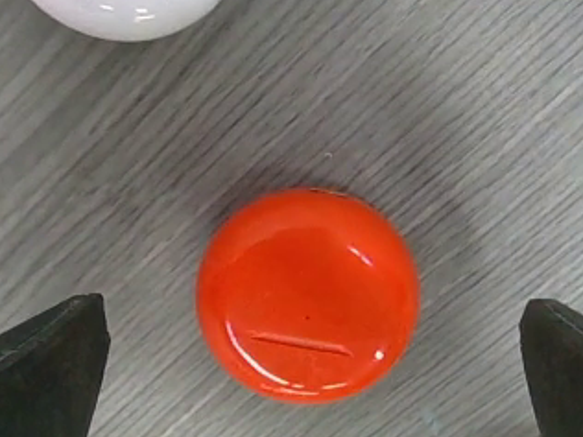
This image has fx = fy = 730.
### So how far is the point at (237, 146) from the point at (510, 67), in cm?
6.2 cm

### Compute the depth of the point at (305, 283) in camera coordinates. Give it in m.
0.150 m

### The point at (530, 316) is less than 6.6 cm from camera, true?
no

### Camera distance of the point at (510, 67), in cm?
15.6 cm

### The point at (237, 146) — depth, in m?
0.163 m

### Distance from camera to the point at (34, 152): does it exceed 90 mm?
yes

